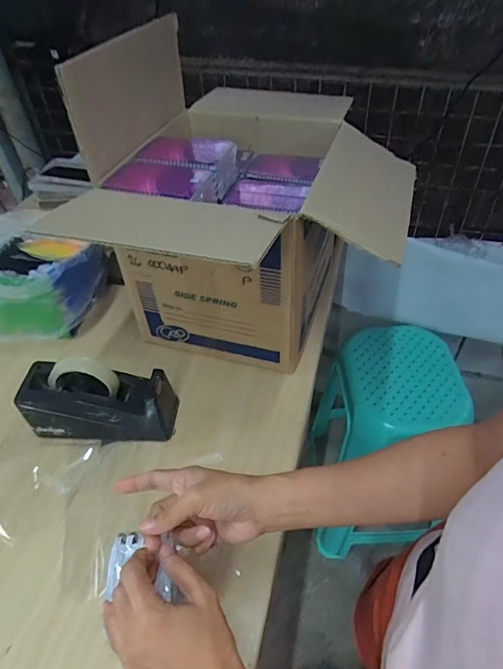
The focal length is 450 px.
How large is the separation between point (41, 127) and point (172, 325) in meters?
0.962

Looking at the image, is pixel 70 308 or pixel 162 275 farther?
pixel 70 308

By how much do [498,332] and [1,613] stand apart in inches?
49.24

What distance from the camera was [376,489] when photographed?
1.288 feet

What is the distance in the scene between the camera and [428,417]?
1010mm

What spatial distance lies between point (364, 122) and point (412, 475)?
972 mm

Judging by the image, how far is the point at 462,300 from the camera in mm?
1193

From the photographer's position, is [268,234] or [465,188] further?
[465,188]

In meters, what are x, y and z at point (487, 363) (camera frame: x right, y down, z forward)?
(0.796, 0.099, 1.492)

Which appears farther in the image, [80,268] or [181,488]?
[80,268]

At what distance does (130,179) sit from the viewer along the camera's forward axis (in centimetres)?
63.2

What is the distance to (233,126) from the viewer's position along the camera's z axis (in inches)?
32.45

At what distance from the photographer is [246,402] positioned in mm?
747

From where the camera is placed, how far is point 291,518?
1.294ft

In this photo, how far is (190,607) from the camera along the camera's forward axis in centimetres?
35.0

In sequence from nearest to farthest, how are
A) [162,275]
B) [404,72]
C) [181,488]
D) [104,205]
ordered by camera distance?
[181,488], [104,205], [162,275], [404,72]

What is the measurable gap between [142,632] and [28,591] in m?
0.280

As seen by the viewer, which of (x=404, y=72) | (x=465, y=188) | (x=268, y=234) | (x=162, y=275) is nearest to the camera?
(x=268, y=234)

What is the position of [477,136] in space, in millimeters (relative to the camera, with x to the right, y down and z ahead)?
(550, -483, 1086)

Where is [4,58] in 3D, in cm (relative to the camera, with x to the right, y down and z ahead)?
(-62.4, -69.7, 115.7)

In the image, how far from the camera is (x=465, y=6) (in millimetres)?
996

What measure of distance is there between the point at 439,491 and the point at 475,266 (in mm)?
941

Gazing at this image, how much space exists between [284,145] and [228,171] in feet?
0.589
